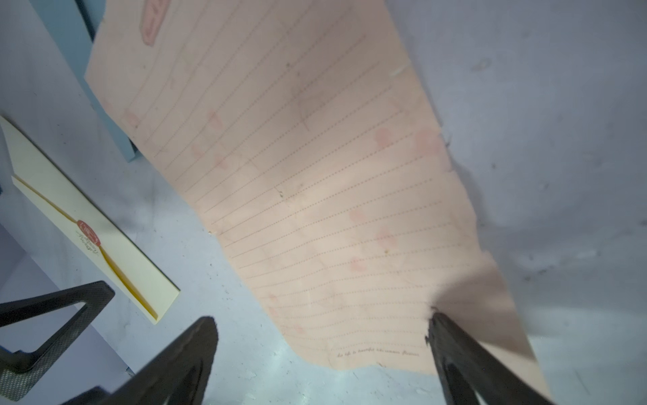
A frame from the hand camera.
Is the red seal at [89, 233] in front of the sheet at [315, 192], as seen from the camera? No.
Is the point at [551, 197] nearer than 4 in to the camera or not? Yes.
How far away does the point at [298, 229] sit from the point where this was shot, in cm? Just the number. 11.7
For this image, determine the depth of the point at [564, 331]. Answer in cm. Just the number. 8.6
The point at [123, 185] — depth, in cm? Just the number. 17.0
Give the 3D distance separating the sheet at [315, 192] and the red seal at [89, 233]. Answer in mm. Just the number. 271
